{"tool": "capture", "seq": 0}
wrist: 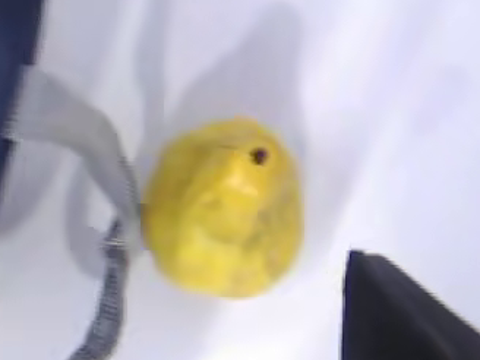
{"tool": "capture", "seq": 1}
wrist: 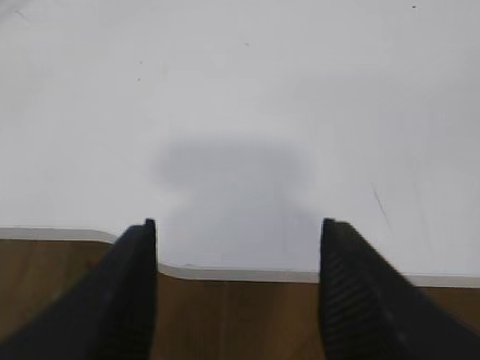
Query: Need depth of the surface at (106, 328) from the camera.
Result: 8 cm
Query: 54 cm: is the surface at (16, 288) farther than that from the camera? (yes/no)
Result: yes
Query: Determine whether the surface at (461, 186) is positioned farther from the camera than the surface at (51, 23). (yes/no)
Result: no
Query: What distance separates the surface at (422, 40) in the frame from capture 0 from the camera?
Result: 31 cm
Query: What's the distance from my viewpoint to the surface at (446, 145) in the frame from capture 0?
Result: 31 cm
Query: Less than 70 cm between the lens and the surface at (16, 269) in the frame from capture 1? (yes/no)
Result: no
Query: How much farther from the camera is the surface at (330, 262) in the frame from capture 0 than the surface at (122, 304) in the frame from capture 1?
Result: 22 cm
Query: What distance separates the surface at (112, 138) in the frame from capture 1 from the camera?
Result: 39 cm
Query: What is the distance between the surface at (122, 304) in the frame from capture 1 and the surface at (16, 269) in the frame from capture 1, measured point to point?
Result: 129 cm
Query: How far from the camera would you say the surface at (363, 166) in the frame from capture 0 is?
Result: 31 cm
